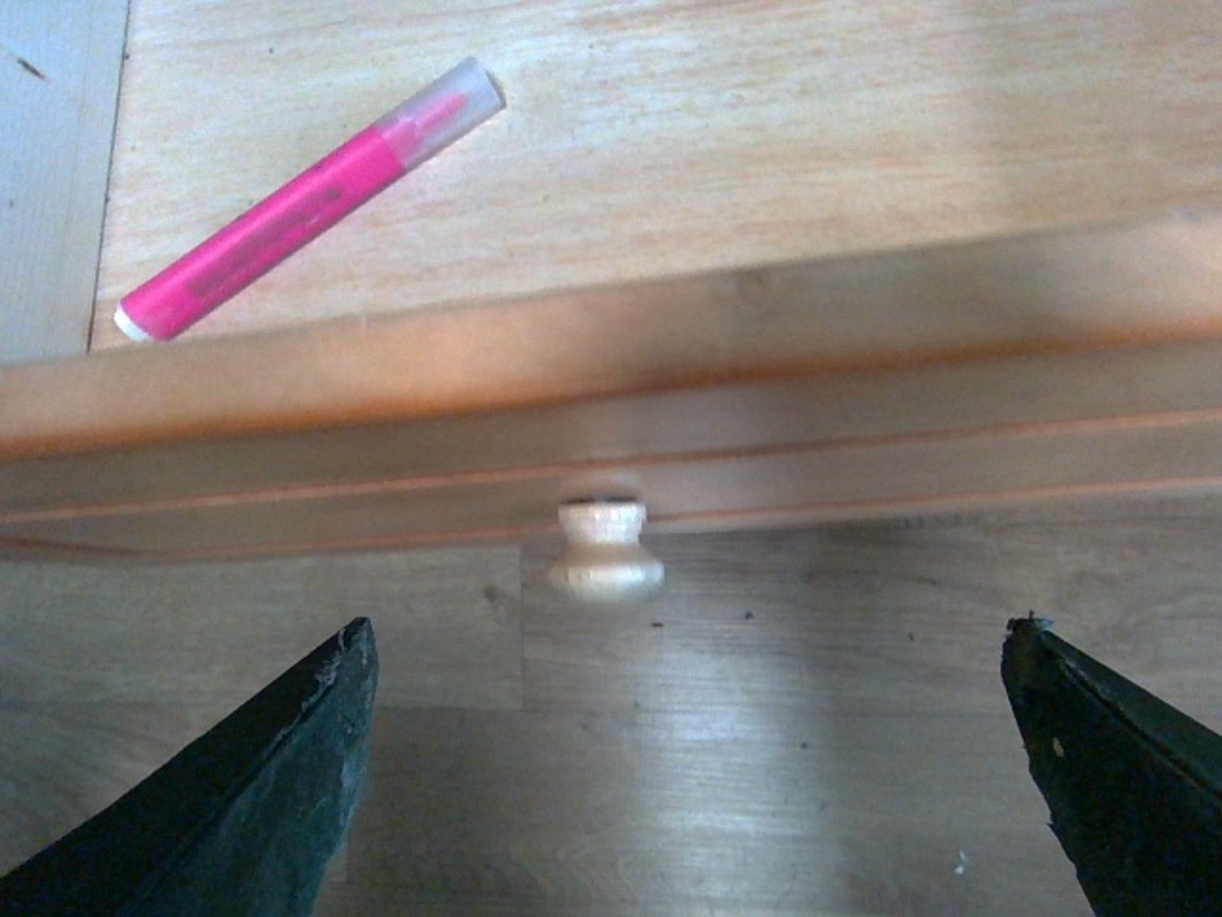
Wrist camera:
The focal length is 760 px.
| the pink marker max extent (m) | 0.134 |
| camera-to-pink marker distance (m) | 0.219 |
